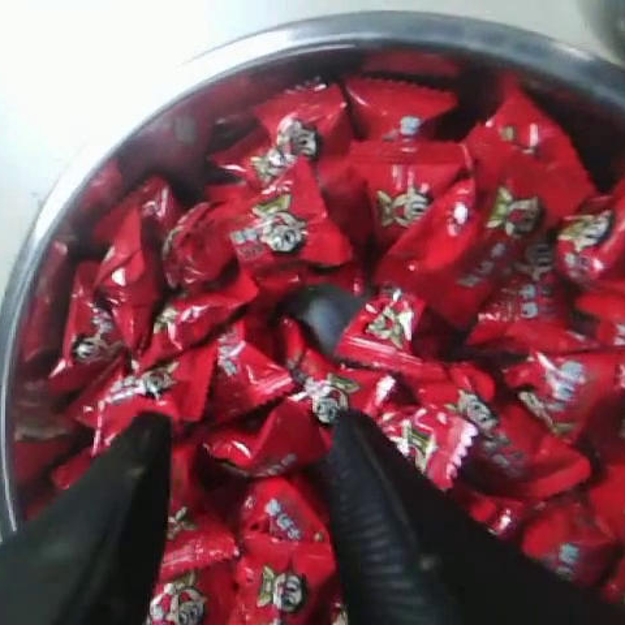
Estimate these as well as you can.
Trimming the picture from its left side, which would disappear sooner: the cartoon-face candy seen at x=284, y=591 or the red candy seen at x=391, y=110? The cartoon-face candy.
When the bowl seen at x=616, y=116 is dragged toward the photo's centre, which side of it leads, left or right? Left.
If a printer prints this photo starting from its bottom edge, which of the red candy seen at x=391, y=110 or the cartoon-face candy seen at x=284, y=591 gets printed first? The cartoon-face candy.
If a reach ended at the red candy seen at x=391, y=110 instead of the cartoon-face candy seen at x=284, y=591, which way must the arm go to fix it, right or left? Left.
